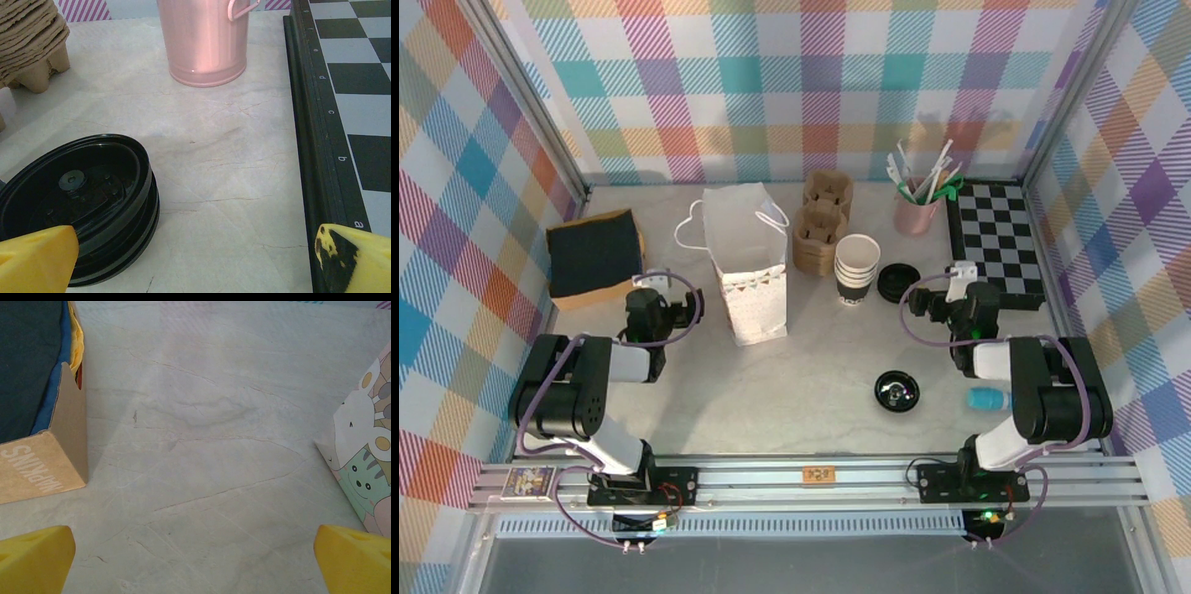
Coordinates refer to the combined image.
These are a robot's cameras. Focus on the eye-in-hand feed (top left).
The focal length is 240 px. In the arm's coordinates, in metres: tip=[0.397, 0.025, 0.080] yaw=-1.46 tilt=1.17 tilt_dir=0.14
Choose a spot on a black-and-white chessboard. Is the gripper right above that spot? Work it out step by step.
Black-and-white chessboard: at (348, 91)
Where the gripper would land: (205, 278)
Offset right in the picture ≈ 0.111 m
Offset up in the picture ≈ 0.109 m
Picture right, in the arm's axes = (cos(yaw), sin(yaw)) = (cos(-1.46), sin(-1.46)) = (0.111, -0.994)
Picture up, in the arm's axes = (-sin(yaw), cos(yaw)) = (0.994, 0.111)
Move = offset right × picture right + offset up × picture up = 0.111 × (0.111, -0.994) + 0.109 × (0.994, 0.111) = (0.121, -0.098) m
Goal = tip + move = (0.397, 0.025) + (0.121, -0.098) = (0.518, -0.073) m
Length of the move = √(0.121² + (-0.098)²) = 0.156 m
Lined up (within 0.02 m)? 0.156 ≥ 0.02, so no
